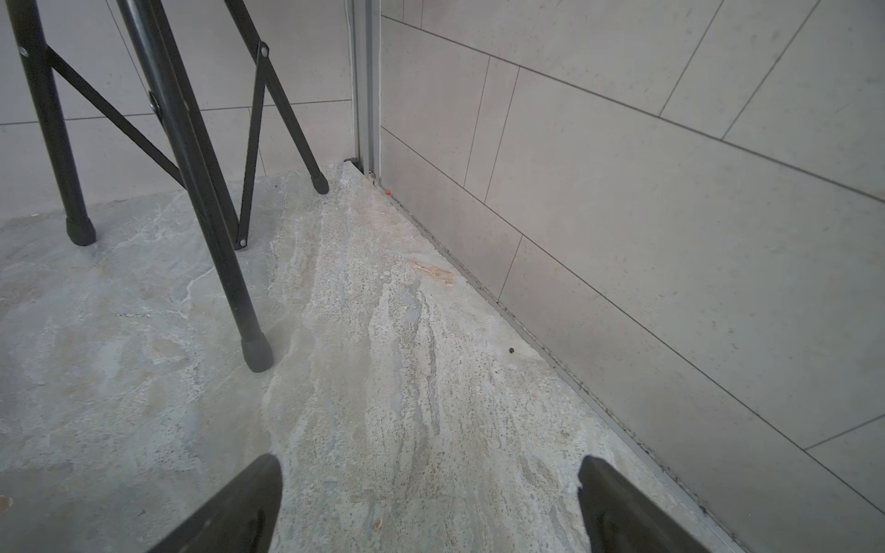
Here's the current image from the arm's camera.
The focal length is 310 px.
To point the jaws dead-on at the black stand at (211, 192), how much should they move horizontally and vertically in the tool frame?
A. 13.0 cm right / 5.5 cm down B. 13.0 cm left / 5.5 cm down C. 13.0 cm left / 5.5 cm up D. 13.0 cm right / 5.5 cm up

C.

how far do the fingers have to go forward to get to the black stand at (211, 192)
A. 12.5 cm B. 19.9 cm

A.

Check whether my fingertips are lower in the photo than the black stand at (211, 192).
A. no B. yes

B.

